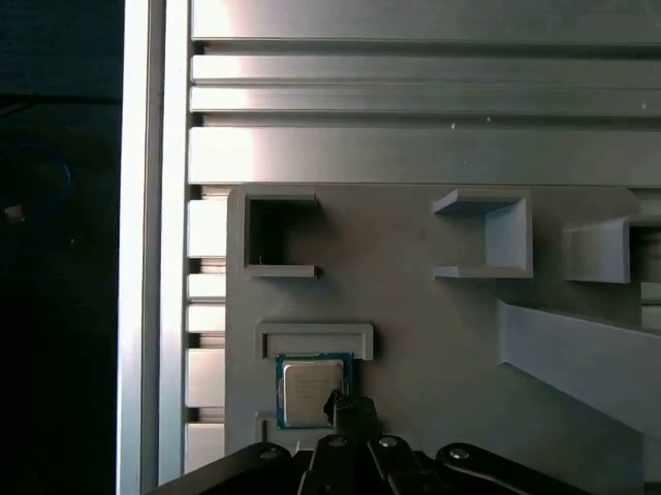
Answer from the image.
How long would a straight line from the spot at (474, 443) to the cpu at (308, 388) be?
around 9.3 centimeters

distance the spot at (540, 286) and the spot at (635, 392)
around 9.8 centimeters

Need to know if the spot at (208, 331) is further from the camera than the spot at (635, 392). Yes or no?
yes

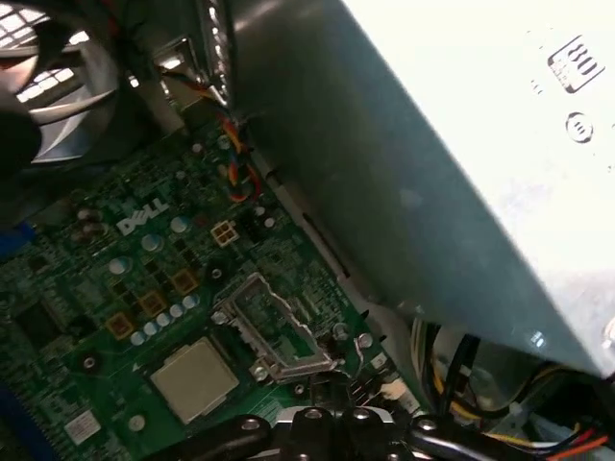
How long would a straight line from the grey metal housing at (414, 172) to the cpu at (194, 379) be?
around 15.6 centimeters

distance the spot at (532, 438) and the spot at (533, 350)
around 18.4 centimeters

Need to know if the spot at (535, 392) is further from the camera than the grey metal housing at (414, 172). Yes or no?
yes

